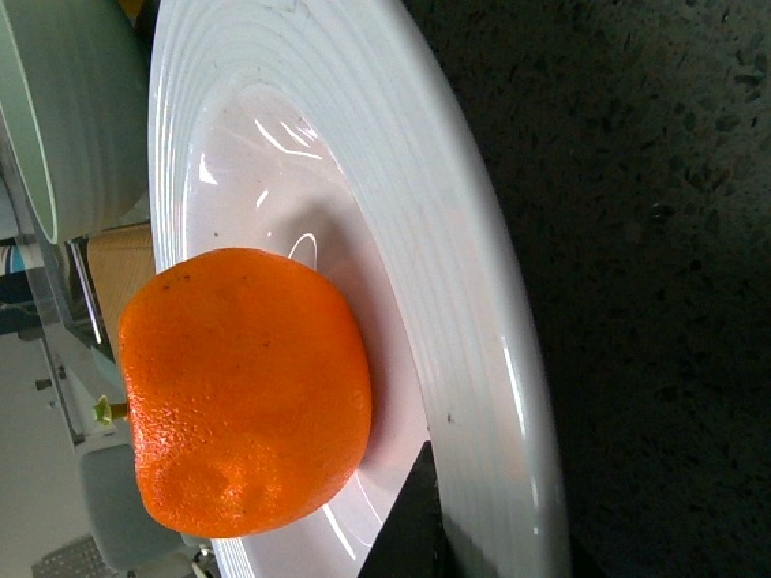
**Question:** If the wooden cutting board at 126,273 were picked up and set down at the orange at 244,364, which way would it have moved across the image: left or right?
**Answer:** right

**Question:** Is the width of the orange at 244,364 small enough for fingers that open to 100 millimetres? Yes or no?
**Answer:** yes

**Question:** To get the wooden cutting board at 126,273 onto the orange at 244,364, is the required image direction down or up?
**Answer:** down

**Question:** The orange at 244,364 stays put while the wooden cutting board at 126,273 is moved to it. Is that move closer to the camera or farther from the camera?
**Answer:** closer

